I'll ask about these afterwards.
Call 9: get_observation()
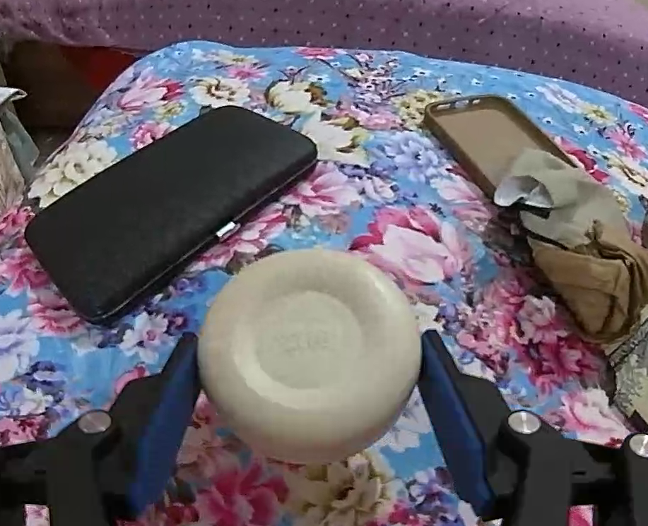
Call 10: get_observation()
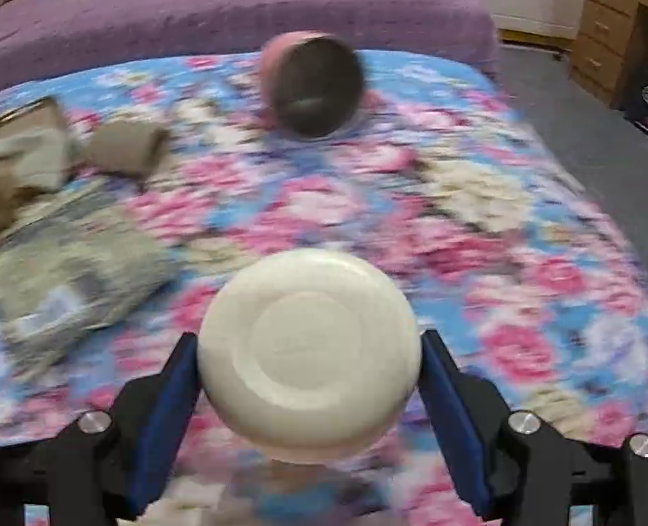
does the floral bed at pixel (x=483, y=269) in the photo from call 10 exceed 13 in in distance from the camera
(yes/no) No.
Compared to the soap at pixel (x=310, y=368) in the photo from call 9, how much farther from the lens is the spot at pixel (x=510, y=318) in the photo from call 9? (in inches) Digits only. 2.9
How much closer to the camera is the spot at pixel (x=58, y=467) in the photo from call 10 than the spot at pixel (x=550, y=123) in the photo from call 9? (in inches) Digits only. 8.6
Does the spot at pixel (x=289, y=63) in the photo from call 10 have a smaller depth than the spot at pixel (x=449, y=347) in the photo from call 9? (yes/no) No.
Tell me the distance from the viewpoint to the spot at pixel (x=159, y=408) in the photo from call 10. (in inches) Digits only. 3.2
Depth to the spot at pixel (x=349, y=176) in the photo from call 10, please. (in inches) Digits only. 10.7
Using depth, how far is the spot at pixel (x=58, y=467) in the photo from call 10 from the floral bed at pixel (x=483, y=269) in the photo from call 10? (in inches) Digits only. 8.1
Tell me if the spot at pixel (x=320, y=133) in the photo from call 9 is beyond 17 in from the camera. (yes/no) No.
